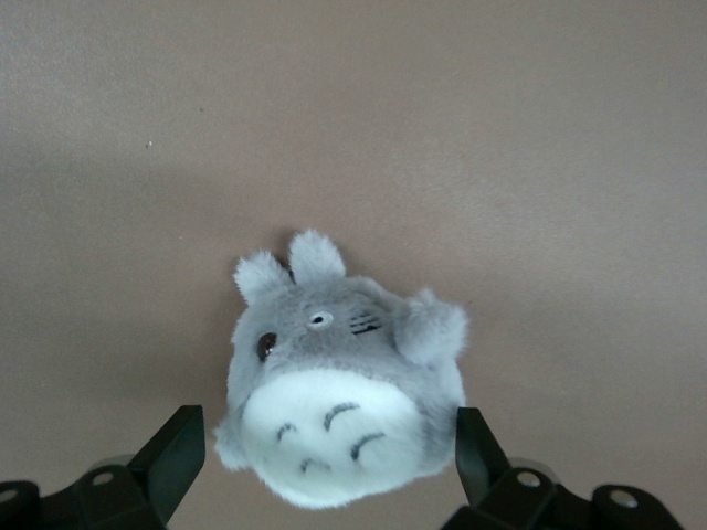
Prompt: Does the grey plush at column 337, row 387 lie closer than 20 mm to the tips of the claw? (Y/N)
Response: N

